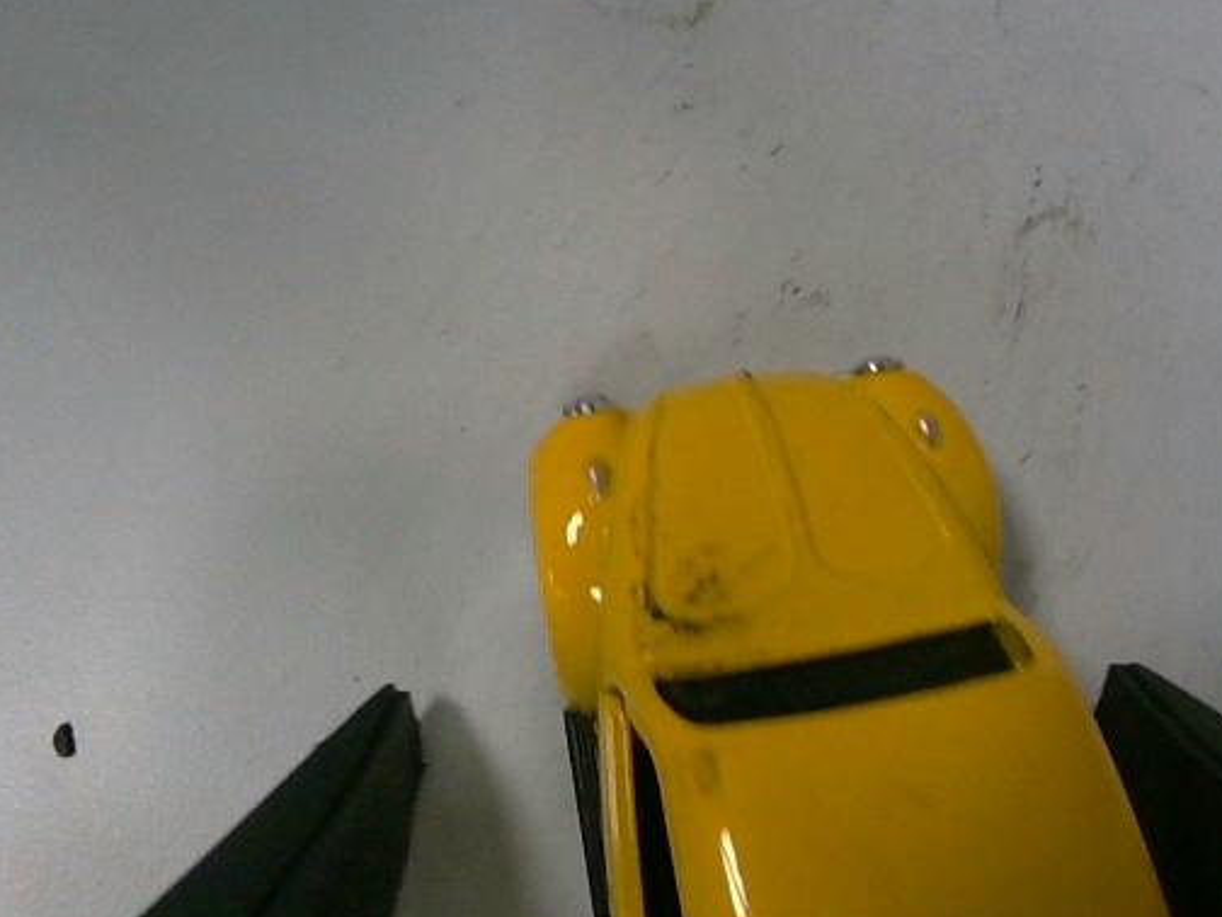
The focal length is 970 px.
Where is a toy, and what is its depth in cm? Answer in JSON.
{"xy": [864, 843], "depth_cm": 7.2}
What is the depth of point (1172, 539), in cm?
12.0
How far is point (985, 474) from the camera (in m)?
0.105
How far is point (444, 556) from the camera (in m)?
0.112
